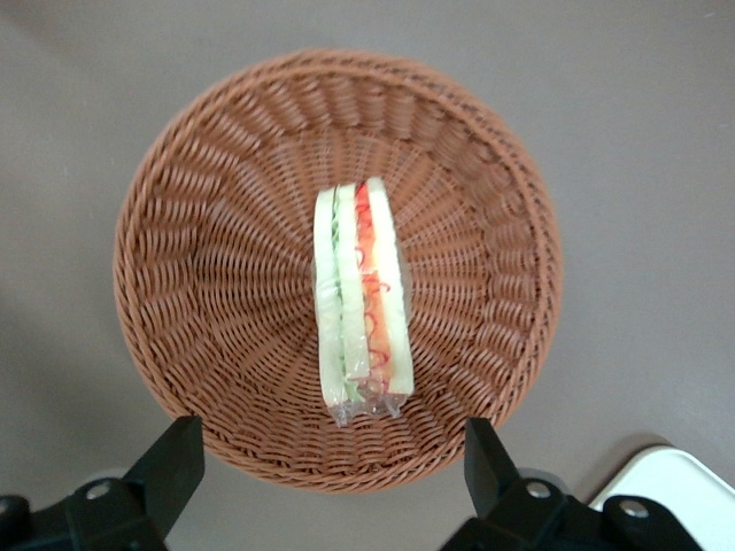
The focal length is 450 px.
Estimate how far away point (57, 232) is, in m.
0.336
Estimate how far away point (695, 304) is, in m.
0.350
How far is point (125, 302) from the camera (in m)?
0.294
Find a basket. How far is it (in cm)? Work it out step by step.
Location: (208, 195)
Edge pixels: (169, 413), (505, 128)
Apparent size = sqrt((505 - 169)**2 + (413 - 128)**2) = 441 px
True size ~ 28.9 cm
Depth = focal length * true size / apparent size = 450 * 28.9 / 441 = 29.5 cm
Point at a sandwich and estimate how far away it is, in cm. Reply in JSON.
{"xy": [362, 293], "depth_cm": 24.8}
